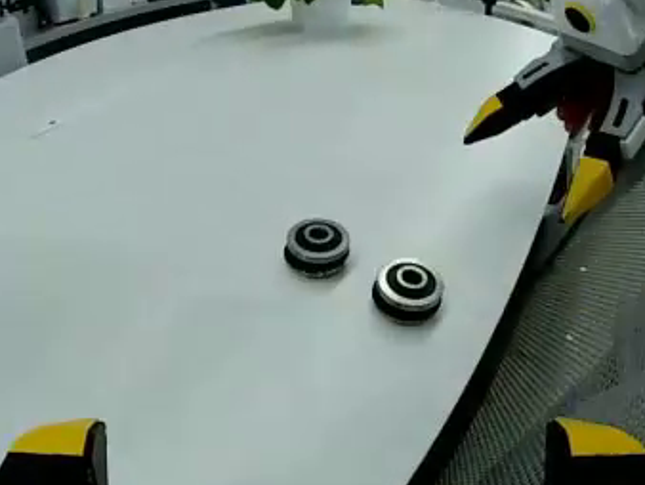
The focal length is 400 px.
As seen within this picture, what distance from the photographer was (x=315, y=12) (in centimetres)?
82.1

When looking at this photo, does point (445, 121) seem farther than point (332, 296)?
Yes

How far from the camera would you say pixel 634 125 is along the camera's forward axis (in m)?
0.206

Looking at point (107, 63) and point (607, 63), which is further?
point (107, 63)

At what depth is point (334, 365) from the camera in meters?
0.218

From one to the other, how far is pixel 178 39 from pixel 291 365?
0.901 metres

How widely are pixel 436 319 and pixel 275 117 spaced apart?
325mm

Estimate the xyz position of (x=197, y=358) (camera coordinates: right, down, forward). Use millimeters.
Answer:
(-72, 66, 217)

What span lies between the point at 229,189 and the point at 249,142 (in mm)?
92

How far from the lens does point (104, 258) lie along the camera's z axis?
0.898ft

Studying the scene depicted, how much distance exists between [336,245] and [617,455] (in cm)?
21.4

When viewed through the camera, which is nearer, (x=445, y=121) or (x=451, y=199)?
(x=451, y=199)

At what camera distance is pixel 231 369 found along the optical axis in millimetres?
213

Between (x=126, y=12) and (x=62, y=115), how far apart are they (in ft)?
6.267

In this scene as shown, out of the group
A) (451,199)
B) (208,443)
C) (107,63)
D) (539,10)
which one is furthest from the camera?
(539,10)

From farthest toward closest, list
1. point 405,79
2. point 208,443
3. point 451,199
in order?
point 405,79 > point 451,199 > point 208,443

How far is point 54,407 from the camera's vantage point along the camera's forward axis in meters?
0.180

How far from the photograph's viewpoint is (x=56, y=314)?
0.758 feet

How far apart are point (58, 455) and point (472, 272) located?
10.62 inches

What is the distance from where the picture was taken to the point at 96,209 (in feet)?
1.048

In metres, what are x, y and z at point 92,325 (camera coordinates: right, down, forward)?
(-0.149, 0.053, 0.227)

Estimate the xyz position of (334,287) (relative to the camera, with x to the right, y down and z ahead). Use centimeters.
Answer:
(0.8, 2.9, 26.3)

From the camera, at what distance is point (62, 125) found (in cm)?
46.7
